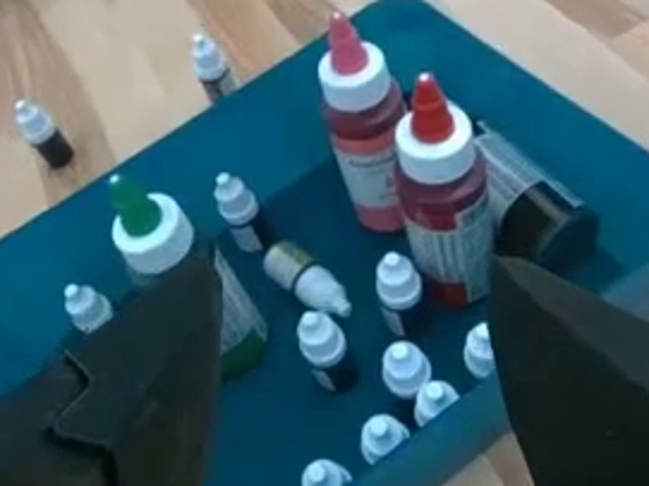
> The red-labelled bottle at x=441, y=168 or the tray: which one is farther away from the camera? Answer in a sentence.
Of the red-labelled bottle at x=441, y=168 and the tray, the more distant from the viewpoint is the tray.
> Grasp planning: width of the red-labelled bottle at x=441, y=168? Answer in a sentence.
To fit around the red-labelled bottle at x=441, y=168, the fingers should spread 3.2 centimeters.
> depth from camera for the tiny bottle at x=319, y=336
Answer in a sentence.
The tiny bottle at x=319, y=336 appears at a camera distance of 30.2 centimeters.
